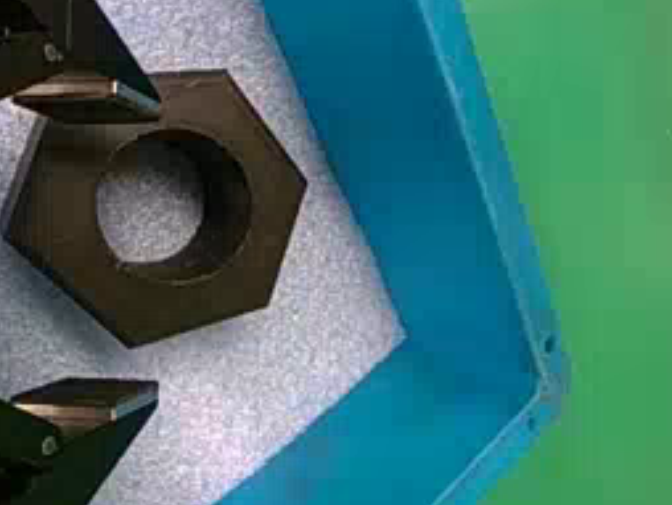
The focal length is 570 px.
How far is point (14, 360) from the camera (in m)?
0.20
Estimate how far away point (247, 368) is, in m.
0.26
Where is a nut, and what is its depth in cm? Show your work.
Pixel: (154, 300)
Endpoints: (38, 266), (287, 156)
Span in the image = sqrt((287 - 38)**2 + (266 - 156)**2) = 272 px
Real span ~ 8.9 cm
Distance = focal length * real span / span in the image = 570 * 8.9 / 272 = 18.7 cm
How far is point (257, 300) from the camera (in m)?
0.22
